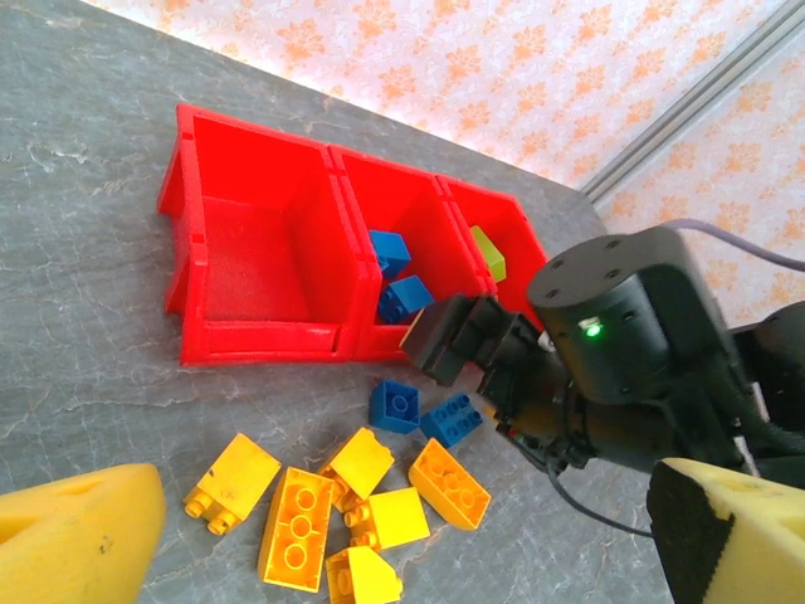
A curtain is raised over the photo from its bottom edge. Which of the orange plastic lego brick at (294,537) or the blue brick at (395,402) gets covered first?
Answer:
the orange plastic lego brick
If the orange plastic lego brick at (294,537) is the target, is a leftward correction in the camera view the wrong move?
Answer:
no
